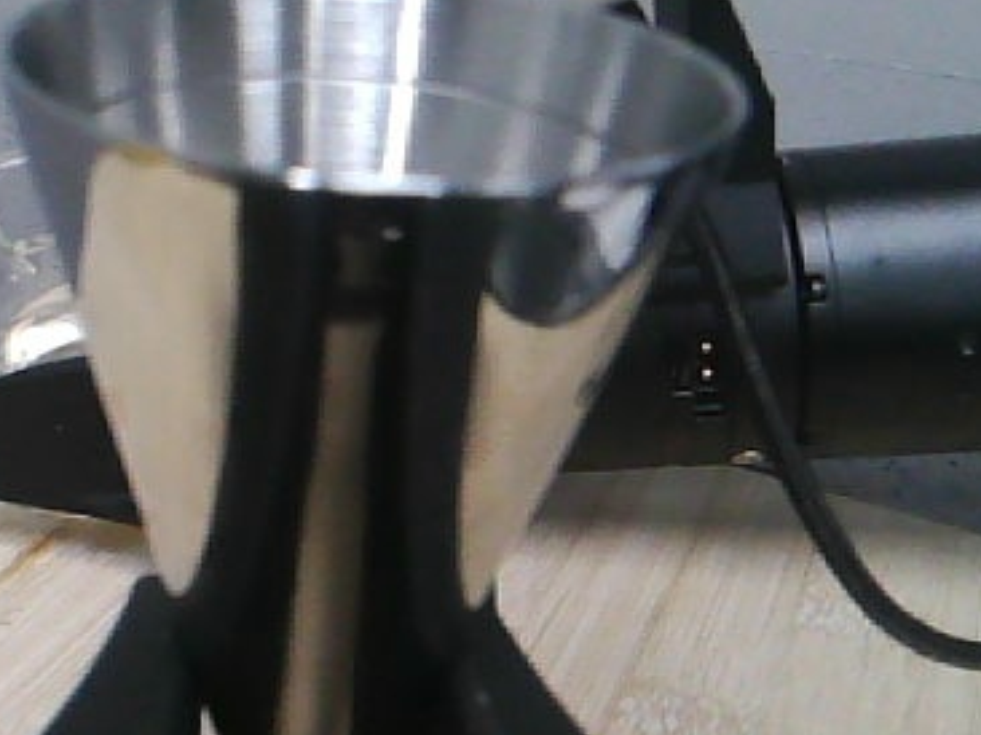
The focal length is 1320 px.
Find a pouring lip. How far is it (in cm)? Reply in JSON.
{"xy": [314, 181], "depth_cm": 6.3}
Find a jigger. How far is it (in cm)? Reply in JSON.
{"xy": [360, 205], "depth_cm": 6.3}
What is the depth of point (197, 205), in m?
0.07
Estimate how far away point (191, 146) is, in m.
0.10
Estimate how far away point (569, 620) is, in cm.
23.1
